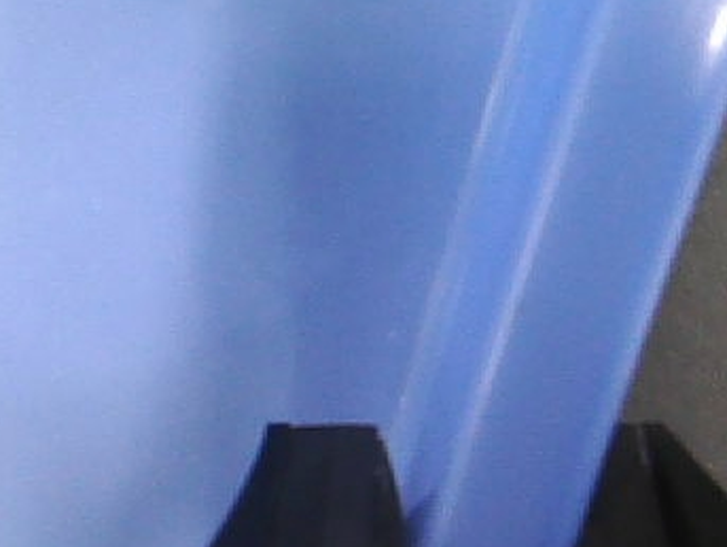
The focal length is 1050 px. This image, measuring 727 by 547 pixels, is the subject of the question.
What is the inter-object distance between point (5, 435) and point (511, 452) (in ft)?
0.270

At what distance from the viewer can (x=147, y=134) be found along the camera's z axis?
139 millimetres

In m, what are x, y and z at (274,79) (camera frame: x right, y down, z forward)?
(-0.012, -0.025, 0.137)

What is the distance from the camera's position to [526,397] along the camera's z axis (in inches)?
3.92

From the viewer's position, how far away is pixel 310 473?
0.330 ft

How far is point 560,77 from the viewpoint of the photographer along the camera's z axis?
4.91 inches

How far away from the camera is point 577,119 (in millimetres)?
101

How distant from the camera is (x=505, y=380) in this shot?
3.97 inches

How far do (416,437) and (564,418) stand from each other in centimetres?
4.9

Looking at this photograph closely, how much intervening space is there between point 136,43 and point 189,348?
4.2cm

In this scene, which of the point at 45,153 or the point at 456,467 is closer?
the point at 456,467

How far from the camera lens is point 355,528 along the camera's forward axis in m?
0.092

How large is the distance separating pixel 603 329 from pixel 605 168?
0.052 feet

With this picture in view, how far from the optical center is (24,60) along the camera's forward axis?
0.137m

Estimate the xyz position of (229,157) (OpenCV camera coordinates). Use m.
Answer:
(-0.018, -0.015, 0.140)

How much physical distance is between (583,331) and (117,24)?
7.3 cm

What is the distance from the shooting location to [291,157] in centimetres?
14.0

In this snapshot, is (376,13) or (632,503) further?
(376,13)

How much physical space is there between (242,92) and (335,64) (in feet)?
0.042

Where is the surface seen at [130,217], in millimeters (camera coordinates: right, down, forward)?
(-31, -8, 142)
